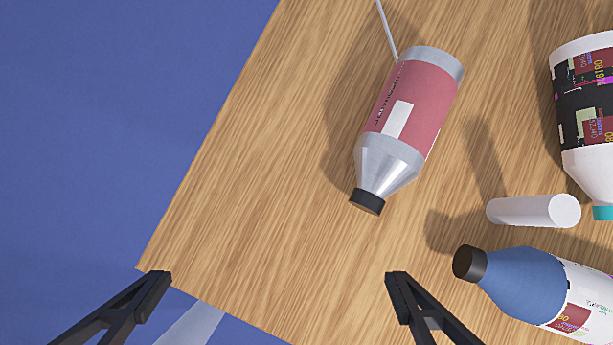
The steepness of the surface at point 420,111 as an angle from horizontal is 3°.
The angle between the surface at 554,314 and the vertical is 57°.
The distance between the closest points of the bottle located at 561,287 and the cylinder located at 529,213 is 1.7 centimeters.
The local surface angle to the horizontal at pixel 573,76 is 72°.
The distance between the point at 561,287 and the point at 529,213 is 6.0 centimeters.
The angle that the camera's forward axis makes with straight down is 8°.
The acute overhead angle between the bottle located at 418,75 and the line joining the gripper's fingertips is 63°.
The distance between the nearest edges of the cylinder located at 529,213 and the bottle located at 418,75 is 8.4 centimeters.
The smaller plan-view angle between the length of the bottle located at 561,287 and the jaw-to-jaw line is 19°.
